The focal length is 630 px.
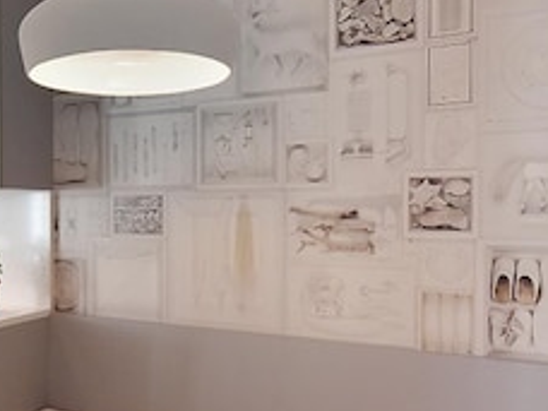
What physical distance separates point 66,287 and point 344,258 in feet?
3.75

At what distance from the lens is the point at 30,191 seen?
98.6 inches

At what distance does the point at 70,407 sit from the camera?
2.43 m

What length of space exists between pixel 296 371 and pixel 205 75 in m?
1.04

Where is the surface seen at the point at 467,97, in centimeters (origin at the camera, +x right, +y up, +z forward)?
(53, 32, 213)

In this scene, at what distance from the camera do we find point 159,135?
7.98 feet

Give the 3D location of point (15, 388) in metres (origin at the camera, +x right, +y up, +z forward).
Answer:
(-1.02, -0.73, 2.31)

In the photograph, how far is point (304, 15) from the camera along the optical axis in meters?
2.28

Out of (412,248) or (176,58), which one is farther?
(412,248)

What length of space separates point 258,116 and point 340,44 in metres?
0.35

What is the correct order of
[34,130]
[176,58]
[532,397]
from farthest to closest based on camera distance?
[34,130] > [532,397] > [176,58]

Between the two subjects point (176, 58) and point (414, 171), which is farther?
point (414, 171)

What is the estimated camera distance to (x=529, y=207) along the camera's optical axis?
6.87 feet

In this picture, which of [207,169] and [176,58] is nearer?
[176,58]

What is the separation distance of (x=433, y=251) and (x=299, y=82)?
70cm

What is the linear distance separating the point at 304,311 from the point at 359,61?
0.85 metres

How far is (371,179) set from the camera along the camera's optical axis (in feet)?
7.27

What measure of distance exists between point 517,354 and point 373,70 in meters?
0.95

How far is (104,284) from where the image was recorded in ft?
8.18

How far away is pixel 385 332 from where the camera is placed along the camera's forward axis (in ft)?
7.21

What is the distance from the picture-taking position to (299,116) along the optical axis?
7.48 ft

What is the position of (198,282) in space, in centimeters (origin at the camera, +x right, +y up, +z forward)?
(-30, -29, 239)

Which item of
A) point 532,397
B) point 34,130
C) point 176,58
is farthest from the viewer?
point 34,130
